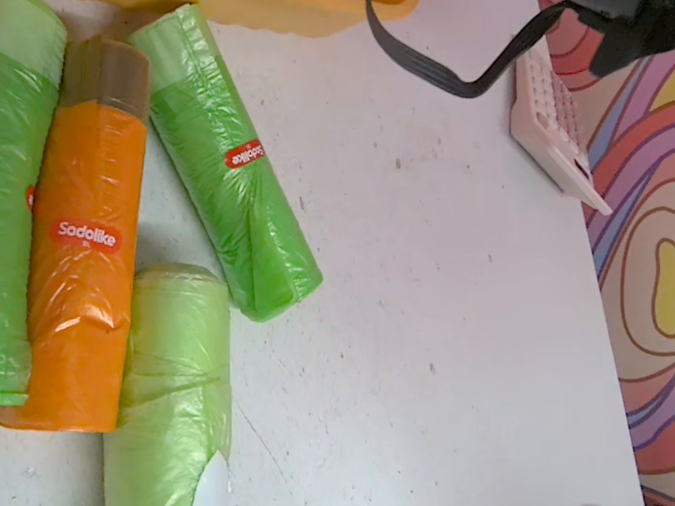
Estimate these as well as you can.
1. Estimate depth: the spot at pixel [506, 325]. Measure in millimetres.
about 538 mm
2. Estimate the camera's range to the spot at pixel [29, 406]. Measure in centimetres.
about 20.7 cm
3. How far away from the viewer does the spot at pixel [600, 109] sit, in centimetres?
about 74.4 cm
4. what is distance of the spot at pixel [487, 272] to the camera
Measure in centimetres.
about 53.0 cm
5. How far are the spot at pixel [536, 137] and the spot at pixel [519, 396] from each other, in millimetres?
about 212 mm
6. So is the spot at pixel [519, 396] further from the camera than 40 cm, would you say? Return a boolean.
true
